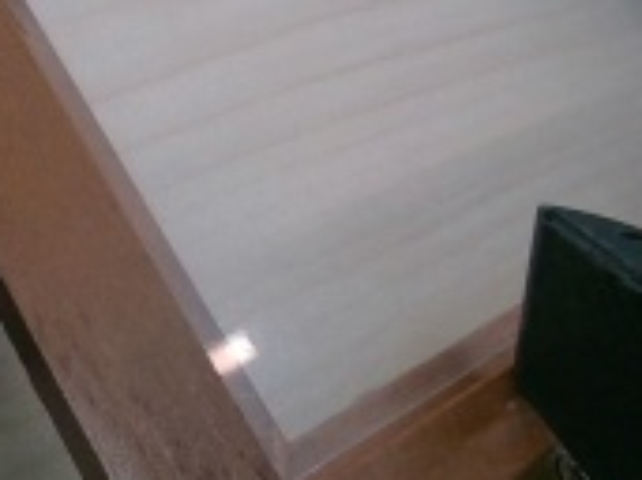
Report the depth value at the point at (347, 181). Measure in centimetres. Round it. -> 17 centimetres
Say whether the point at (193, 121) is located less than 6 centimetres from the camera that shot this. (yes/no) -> No
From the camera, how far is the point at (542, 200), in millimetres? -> 202 millimetres
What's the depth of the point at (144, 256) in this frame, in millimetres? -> 90 millimetres
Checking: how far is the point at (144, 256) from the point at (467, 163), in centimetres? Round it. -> 12 centimetres
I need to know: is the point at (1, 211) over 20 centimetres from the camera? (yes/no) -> No
